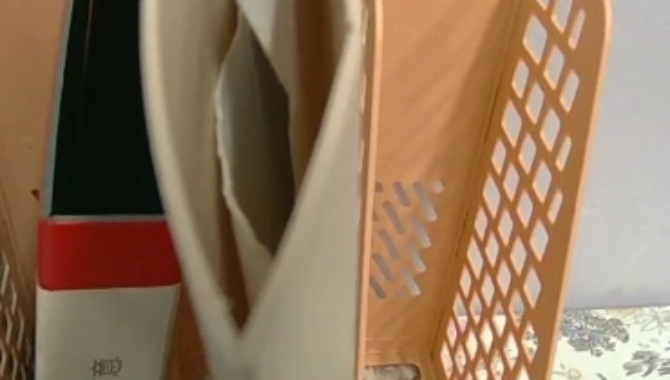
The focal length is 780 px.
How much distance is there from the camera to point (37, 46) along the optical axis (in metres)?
0.33

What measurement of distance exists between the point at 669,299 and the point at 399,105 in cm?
30.5

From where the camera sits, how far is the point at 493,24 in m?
0.35

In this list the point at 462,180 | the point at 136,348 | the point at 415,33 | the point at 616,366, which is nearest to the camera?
the point at 136,348

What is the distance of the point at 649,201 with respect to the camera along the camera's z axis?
19.30 inches

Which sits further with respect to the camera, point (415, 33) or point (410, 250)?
point (410, 250)

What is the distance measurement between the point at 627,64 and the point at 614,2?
0.04 m

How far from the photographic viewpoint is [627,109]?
1.446 feet

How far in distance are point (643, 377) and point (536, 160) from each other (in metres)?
0.24

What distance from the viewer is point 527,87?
0.34 metres

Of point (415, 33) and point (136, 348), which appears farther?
point (415, 33)

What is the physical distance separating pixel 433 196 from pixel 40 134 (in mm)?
192

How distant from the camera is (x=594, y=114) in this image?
0.921 ft

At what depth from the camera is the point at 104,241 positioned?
0.11m

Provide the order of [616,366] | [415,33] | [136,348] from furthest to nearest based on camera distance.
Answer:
1. [616,366]
2. [415,33]
3. [136,348]

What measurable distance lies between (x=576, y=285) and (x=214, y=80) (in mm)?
495

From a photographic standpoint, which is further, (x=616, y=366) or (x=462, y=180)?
(x=616, y=366)

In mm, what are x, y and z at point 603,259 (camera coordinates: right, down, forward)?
(179, 47, 517)

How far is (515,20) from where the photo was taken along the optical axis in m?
0.35

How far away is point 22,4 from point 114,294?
0.24 m

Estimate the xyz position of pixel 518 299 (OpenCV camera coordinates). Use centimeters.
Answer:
(9.0, 5.4, 37.8)

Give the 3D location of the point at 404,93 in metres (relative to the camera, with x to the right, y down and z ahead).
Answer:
(0.032, -0.043, 0.364)

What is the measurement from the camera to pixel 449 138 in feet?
1.26
